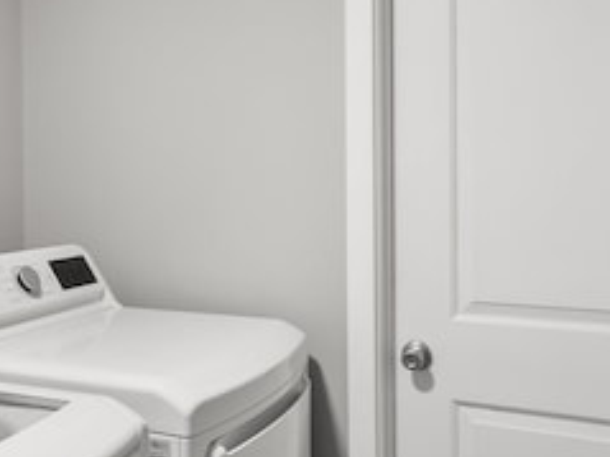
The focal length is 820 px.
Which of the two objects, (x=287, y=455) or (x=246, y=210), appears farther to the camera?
(x=246, y=210)

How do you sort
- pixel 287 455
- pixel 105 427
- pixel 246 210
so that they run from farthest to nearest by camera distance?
pixel 246 210
pixel 287 455
pixel 105 427

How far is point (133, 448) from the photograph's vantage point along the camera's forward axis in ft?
3.88

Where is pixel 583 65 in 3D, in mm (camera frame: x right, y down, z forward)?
(574, -358, 1957)

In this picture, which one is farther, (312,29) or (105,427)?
(312,29)

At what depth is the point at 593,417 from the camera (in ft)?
6.58

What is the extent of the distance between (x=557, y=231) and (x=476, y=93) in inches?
13.9

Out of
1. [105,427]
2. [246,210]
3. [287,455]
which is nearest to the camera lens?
[105,427]

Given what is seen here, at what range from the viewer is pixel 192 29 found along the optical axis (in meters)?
2.16

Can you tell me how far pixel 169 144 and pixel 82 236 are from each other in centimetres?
38

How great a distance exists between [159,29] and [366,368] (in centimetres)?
102

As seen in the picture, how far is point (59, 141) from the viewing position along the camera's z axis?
231cm

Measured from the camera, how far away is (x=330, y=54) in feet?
6.74

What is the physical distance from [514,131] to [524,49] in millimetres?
183

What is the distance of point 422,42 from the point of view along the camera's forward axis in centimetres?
206

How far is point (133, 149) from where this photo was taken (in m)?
2.24

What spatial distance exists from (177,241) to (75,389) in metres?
0.82

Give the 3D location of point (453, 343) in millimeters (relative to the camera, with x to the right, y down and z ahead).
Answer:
(323, 265, 2085)

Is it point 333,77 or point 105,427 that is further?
point 333,77

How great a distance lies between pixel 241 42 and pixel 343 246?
0.58 meters

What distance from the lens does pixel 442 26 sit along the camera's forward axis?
204cm

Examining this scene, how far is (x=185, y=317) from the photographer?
2056 mm

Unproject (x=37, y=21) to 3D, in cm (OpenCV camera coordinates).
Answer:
(-79, -62, 231)
